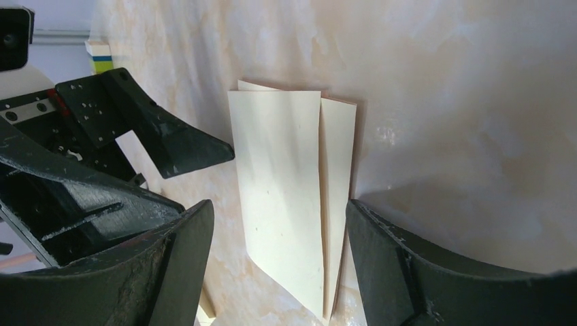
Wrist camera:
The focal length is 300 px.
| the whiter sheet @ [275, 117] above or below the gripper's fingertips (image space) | Above. |
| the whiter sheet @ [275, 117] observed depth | 19 centimetres. |
